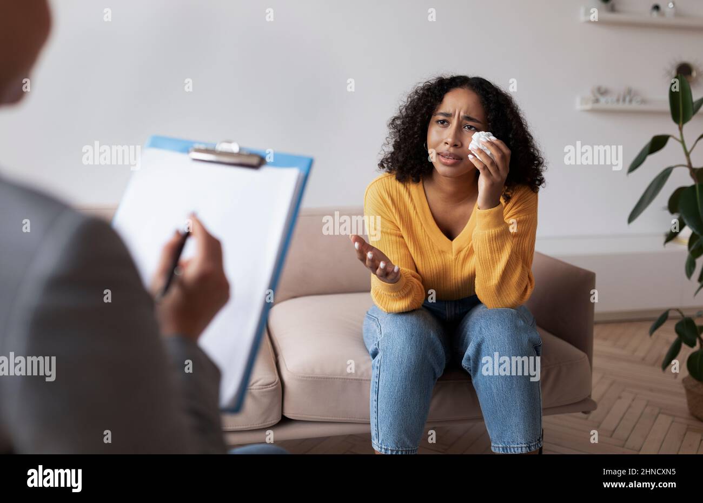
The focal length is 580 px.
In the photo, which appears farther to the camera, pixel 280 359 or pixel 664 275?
pixel 664 275

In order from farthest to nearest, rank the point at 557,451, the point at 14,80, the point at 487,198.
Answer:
the point at 557,451
the point at 487,198
the point at 14,80

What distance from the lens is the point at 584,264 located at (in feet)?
9.12

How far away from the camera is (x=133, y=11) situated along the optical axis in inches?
93.4

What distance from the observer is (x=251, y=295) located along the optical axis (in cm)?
37

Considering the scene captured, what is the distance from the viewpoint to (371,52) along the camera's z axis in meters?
2.67

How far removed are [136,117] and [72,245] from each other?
94.3 inches

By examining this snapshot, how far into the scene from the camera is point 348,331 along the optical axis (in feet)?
5.26

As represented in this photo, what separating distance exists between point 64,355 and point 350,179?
2547mm

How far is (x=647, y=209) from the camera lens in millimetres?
3197

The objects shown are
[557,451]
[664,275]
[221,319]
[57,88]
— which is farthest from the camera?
[664,275]

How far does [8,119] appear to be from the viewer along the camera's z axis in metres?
2.23

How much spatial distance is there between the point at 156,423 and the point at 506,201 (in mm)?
1450

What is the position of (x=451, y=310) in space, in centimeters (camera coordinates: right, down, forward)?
(26, 16, 154)

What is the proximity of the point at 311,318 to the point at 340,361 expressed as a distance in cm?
27

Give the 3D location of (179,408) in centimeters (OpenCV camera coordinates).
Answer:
(-8, 7, 26)

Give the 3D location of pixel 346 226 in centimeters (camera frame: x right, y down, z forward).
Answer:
(-2, -9, 199)

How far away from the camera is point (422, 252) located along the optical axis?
1.56 metres

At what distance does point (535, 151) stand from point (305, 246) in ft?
2.53

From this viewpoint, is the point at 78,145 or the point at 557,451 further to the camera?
the point at 78,145

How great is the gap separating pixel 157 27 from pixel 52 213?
8.08 ft

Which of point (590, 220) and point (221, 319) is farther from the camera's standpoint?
point (590, 220)

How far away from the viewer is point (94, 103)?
7.76 feet
